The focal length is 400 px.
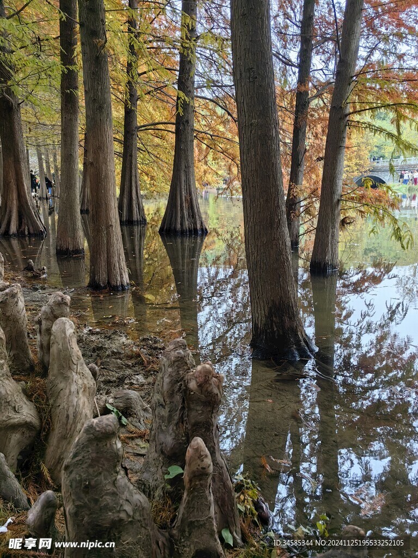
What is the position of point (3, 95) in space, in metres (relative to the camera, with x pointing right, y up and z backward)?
(-6.04, 5.40, -11.69)

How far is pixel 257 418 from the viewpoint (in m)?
3.36

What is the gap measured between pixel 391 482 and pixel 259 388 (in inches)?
58.2

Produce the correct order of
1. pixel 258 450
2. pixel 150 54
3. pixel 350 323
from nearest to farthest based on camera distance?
pixel 258 450 < pixel 350 323 < pixel 150 54

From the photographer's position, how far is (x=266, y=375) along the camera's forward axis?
164 inches

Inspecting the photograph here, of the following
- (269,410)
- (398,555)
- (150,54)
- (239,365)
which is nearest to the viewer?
(398,555)

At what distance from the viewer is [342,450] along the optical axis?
293 centimetres

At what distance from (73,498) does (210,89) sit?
46.2 ft

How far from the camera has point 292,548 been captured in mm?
2025

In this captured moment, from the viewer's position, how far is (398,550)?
82.3 inches

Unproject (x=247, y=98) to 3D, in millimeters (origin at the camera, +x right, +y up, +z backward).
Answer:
(414, 1918, -4223)

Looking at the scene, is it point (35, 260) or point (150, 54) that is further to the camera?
point (35, 260)

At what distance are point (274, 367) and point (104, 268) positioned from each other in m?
4.02

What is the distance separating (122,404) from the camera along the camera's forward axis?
9.68 feet

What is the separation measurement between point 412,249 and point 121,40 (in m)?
10.6

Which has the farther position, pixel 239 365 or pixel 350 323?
pixel 350 323

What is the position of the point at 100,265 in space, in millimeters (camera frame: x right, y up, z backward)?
(-1958, 240, -7164)

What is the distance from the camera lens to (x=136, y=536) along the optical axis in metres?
1.45

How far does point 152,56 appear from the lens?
833cm

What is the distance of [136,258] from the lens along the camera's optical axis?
1112 centimetres

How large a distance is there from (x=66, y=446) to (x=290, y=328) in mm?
3116

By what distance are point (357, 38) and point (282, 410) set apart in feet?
25.2

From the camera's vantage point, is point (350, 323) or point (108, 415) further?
point (350, 323)
